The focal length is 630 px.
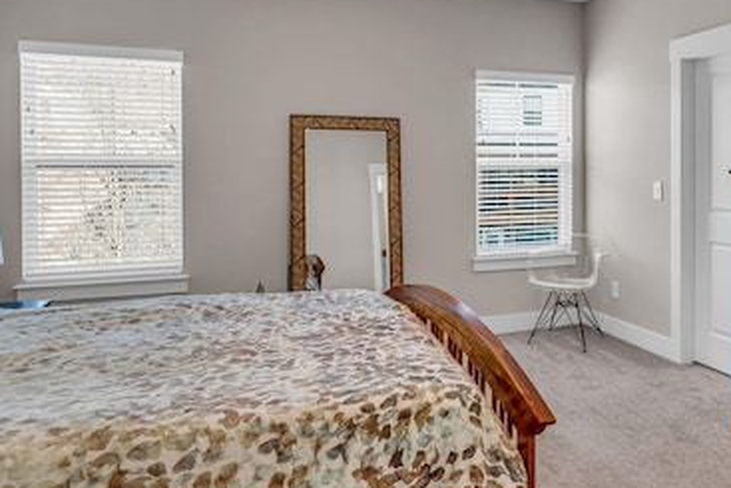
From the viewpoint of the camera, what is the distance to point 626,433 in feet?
10.4

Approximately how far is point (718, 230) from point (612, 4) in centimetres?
195

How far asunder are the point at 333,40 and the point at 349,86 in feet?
1.13

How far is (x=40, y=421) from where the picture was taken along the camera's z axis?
5.53ft

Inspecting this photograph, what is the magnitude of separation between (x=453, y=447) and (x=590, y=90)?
13.4ft

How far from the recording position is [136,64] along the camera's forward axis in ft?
13.9

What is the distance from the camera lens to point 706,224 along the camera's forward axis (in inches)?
159

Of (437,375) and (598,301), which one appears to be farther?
(598,301)

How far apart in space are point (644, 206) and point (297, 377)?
342cm

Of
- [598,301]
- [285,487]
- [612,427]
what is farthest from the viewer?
[598,301]

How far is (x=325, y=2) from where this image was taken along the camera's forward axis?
14.7ft

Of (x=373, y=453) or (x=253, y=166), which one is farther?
(x=253, y=166)

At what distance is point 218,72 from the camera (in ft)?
14.3

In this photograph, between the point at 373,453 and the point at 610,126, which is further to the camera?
the point at 610,126

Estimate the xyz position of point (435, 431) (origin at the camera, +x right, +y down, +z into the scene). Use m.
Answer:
(0.19, 0.49, 1.71)

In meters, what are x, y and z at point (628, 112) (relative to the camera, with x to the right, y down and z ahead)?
(2.01, -1.00, 4.50)

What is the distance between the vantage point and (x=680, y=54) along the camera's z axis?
384 centimetres

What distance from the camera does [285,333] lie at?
7.88ft

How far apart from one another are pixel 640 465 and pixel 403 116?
2.88m

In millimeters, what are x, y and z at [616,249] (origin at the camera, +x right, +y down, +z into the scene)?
(1990, 53, 4788)

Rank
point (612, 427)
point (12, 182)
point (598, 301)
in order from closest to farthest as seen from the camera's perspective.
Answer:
1. point (612, 427)
2. point (12, 182)
3. point (598, 301)

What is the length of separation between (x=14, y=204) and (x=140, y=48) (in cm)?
120

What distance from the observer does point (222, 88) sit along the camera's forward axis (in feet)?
14.3
